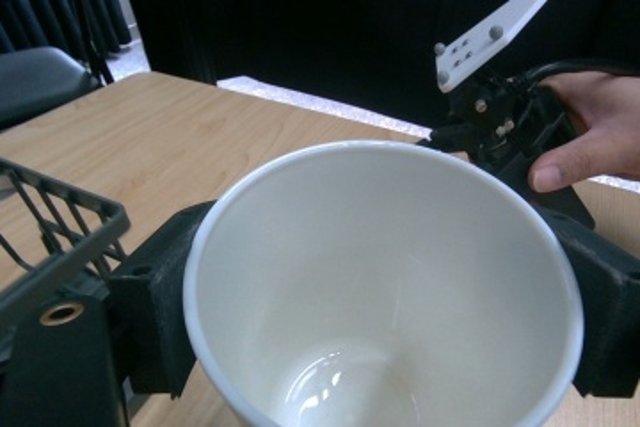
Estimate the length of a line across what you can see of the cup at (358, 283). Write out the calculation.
True size: about 7.1 cm
Edges: (185, 283), (576, 283)
Size in pixels = 576 - 185 = 391 px
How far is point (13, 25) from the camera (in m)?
1.644
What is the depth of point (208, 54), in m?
1.354
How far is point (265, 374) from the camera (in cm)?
10.2
